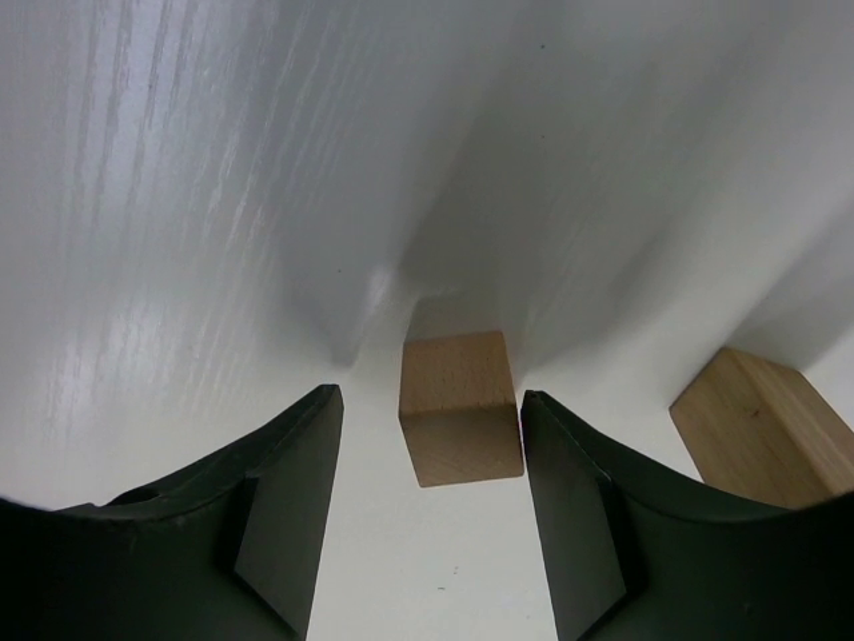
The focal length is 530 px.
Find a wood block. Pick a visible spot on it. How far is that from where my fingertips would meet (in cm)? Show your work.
Where the fingertips would meet: pixel (426, 403), depth ~ 14.9 cm
Wood block: pixel (458, 397), depth ~ 13.0 cm
Ahead = object depth - fingertip depth = 13.0 - 14.9 = -1.9 cm
Right of the fingertips ~ 0.8 cm
Down from the fingertips ~ -0.4 cm
Straight-line distance = sqrt(ahead**2 + right**2 + down**2) = sqrt((-1.9)**2 + 0.8**2 + (-0.4)**2) = 2.1 cm
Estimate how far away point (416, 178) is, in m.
0.124
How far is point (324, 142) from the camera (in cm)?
11.9
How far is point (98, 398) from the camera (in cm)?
16.4
